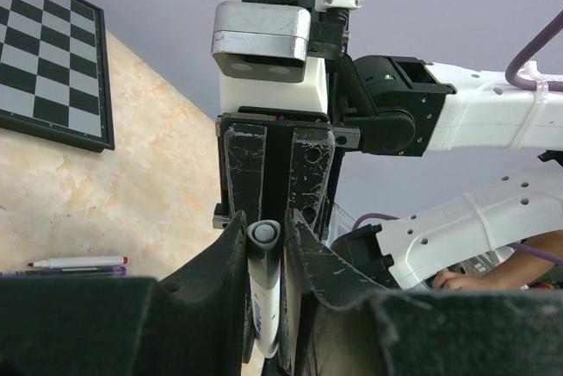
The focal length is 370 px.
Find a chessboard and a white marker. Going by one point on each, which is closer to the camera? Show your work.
Chessboard: pixel (3, 56), depth ≈ 40.8 cm
White marker: pixel (116, 260), depth ≈ 35.9 cm
Comparison: 35.9 < 40.8
Closer: white marker
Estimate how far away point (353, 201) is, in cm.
77.3
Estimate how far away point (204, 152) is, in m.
0.590
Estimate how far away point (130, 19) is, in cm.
65.9
